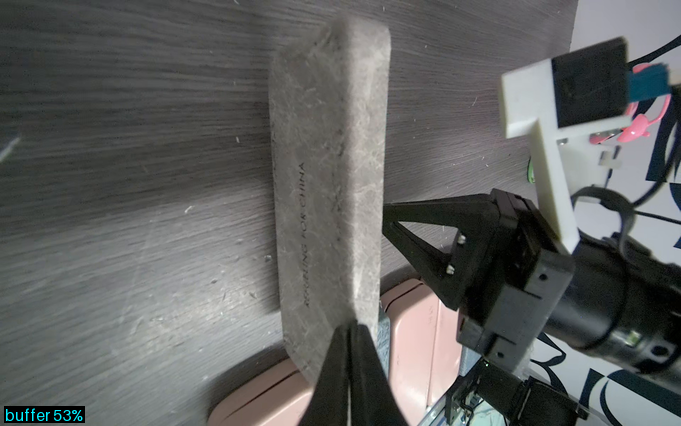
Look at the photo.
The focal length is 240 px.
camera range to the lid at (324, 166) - 9.0 cm
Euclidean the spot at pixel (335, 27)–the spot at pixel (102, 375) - 17.4 cm
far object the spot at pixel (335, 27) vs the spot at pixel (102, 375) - the spot at pixel (102, 375)
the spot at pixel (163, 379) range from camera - 13.0 cm
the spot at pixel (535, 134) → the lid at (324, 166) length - 10.3 cm
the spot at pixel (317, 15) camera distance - 14.2 cm
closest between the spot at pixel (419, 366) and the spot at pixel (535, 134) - the spot at pixel (535, 134)
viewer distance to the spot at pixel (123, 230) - 10.8 cm
